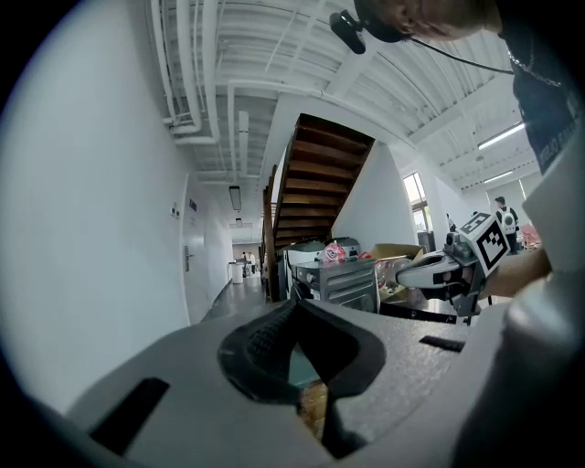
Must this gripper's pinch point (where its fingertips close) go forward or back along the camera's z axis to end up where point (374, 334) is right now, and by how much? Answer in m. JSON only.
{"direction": "back", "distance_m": 0.059}

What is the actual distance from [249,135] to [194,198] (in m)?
1.276

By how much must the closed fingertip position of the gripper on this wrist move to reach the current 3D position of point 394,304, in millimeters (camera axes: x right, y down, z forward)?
(647, 411, 616)

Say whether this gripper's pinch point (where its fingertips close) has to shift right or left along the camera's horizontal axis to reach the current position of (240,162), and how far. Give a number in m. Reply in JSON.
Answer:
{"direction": "left", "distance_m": 0.793}

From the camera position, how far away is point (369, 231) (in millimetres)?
2072

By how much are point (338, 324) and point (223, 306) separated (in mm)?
3116

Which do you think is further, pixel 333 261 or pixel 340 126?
pixel 340 126

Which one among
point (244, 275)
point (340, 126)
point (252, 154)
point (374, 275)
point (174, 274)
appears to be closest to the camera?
point (374, 275)

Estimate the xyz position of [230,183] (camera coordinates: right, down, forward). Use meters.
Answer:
(-1.171, -0.940, 2.364)

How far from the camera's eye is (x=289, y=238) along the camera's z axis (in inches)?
116.74

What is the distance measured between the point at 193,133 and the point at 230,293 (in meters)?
3.610

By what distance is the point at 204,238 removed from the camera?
239.6 cm

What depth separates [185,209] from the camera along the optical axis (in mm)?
1562

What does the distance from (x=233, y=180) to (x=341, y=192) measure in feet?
6.465

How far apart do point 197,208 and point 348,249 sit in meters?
2.550

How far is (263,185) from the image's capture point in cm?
271.0

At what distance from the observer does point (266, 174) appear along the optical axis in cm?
232.5

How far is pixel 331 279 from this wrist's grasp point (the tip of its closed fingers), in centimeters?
82.1

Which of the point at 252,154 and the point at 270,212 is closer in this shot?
the point at 252,154

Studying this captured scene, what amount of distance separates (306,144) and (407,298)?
1982 mm

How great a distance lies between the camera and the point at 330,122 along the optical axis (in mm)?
1531

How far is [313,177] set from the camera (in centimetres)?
208.9

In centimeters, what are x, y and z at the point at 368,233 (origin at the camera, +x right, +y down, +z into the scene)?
(122.0, -0.2, 209.0)

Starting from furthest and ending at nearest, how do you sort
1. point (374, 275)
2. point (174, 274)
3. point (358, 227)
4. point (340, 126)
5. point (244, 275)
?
point (244, 275) > point (358, 227) > point (340, 126) > point (174, 274) > point (374, 275)

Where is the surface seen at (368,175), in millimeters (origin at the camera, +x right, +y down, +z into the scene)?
(1205, -944, 1968)

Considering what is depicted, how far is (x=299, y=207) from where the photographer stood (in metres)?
2.501

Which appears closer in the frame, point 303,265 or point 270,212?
point 303,265
